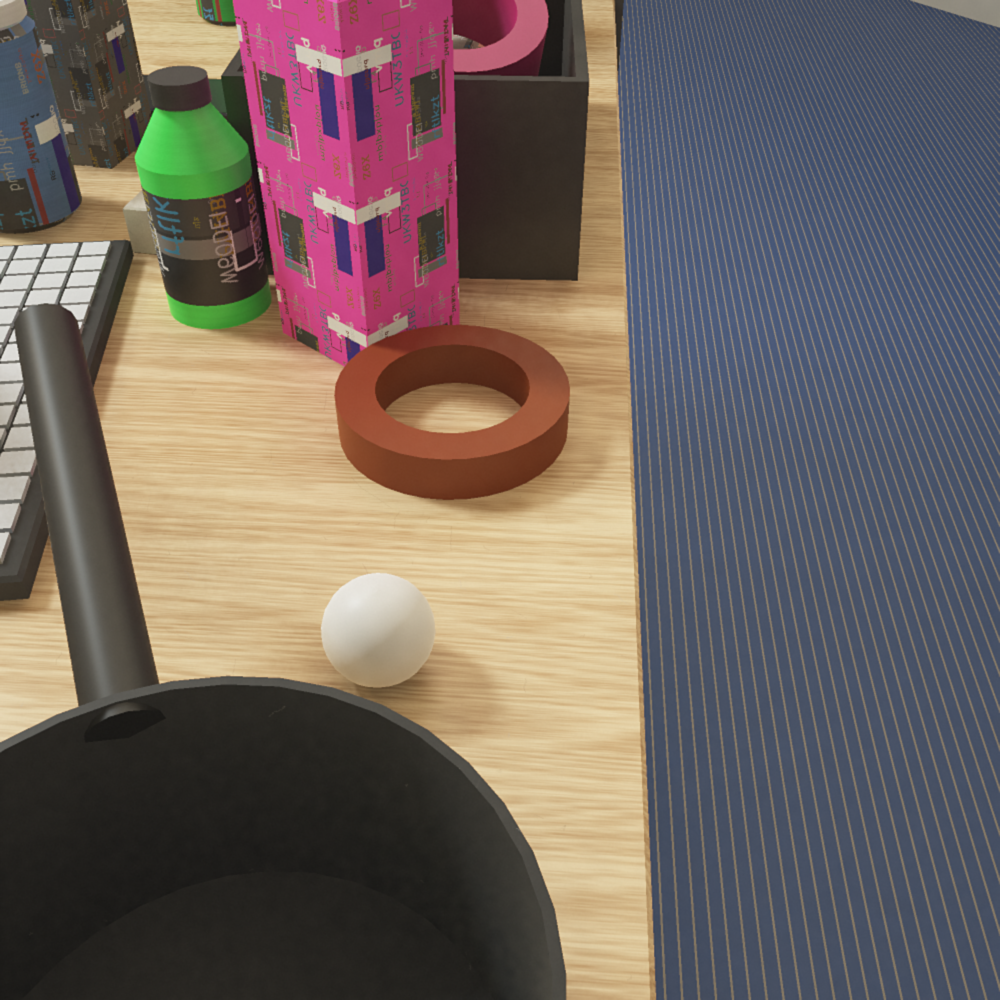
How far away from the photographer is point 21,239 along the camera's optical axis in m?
0.682

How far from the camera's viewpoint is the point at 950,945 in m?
1.159

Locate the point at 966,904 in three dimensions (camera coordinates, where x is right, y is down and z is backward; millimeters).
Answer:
(531, 461, -1196)

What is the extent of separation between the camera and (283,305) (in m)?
0.581

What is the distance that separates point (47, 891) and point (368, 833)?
0.092 m

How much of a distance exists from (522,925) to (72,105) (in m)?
0.687

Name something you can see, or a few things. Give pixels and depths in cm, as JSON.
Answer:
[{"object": "bottle", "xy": [201, 205], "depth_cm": 55.2}]

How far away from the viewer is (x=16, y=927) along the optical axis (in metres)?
0.297

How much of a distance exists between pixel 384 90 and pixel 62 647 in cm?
27.9

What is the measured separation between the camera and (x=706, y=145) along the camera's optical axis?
285.1 cm

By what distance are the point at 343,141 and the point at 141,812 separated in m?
0.307

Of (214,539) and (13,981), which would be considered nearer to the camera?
(13,981)

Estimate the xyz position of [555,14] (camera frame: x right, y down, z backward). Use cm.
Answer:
(4.3, -37.9, -82.0)

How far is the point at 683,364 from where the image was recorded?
2035 mm

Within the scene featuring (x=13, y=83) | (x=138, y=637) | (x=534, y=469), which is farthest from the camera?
(x=13, y=83)

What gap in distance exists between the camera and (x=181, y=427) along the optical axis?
1.734 ft

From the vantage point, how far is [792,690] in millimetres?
1429

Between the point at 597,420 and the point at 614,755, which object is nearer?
the point at 614,755
